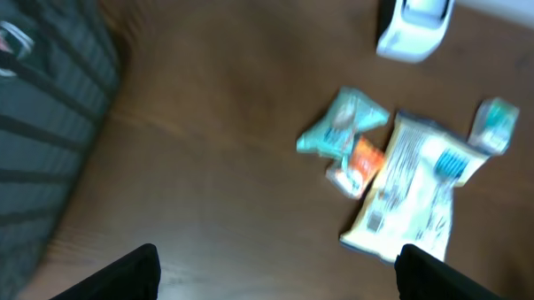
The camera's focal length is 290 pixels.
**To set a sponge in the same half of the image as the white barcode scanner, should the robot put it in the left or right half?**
right

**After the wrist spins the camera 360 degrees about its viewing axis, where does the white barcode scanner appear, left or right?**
right

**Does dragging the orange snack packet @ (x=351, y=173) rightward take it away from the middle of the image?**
yes

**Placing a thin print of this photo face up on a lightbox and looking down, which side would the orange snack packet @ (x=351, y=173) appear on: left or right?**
right

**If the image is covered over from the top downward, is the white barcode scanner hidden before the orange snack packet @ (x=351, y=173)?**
yes

